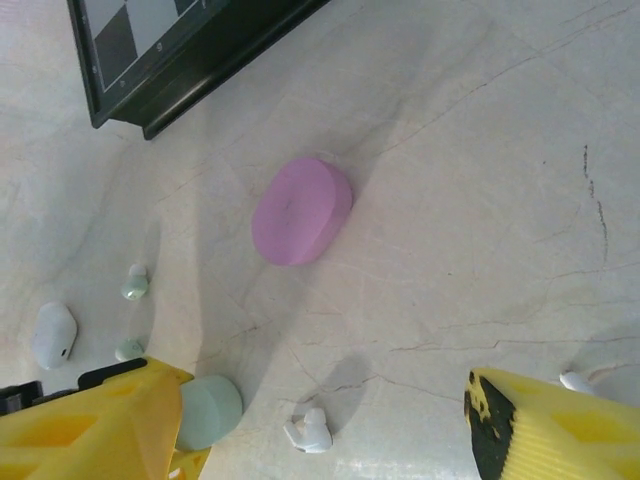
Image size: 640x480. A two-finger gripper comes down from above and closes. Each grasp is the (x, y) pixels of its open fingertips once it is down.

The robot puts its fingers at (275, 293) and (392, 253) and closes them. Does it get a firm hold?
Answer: No

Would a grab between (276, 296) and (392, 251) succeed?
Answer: No

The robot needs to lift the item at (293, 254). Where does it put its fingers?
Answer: [[266, 164], [376, 263]]

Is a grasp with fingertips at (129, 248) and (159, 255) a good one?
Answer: No

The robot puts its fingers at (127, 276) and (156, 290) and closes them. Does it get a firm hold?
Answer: Yes

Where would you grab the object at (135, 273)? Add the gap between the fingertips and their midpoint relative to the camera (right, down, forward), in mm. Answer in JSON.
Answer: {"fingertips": [[126, 261], [156, 302]], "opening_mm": 49, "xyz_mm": [-134, 30, 301]}

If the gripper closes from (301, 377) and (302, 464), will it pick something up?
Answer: Yes

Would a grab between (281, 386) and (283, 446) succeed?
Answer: No

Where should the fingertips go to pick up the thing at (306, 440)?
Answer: [[307, 375], [324, 478]]

